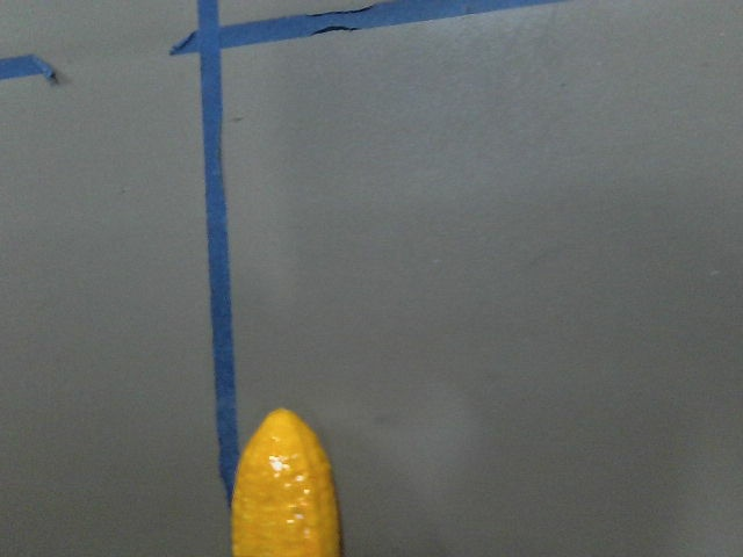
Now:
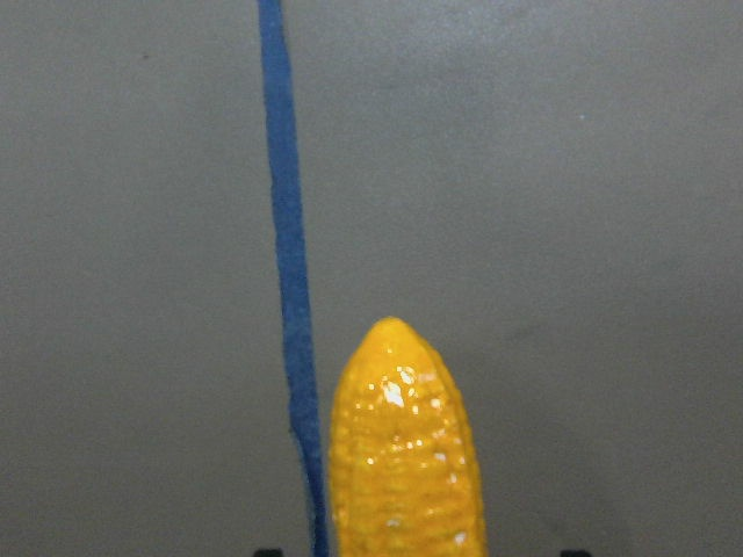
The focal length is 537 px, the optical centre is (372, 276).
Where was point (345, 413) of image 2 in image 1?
[241, 479]
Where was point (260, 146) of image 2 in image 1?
[203, 266]
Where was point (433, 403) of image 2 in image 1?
[298, 478]
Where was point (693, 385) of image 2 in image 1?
[506, 463]
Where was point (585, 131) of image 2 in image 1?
[439, 269]
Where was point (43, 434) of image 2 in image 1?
[47, 467]
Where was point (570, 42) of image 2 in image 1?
[432, 200]
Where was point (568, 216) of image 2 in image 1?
[423, 332]
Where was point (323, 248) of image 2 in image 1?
[246, 345]
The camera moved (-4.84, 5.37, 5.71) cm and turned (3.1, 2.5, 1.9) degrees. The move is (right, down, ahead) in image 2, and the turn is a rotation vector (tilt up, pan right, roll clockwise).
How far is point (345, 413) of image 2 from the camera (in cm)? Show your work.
Match in image 1: (241, 479)
Lens distortion: small
Corrected for the turn = (241, 479) rotated by (-3.1, -2.5, -1.9) degrees = (220, 520)
Disparity in x = 220 - 345 = -125 px
Pixels from centre = 220 - 372 = -152 px
Depth = (focal length * move right - pixels from centre * move ahead) / disparity = (537 * (-4.84) - (-152) * 5.71) / (-125) = (-2599.08 - (-867.92)) / (-125) = -1731.16 / (-125) = 13.8 cm
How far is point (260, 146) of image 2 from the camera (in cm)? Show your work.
Match in image 1: (203, 266)
Lens distortion: small
Corrected for the turn = (203, 266) rotated by (-3.1, -2.5, -1.9) degrees = (177, 301)
Disparity in y = 301 - 146 = 155 px
Pixels from centre = 301 - 276 = 25 px
Depth = (focal length * move down - pixels from centre * move ahead) / disparity = (537 * 5.37 - 25 * 5.71) / 155 = (2883.69 - 142.75) / 155 = 2740.94 / 155 = 17.7 cm
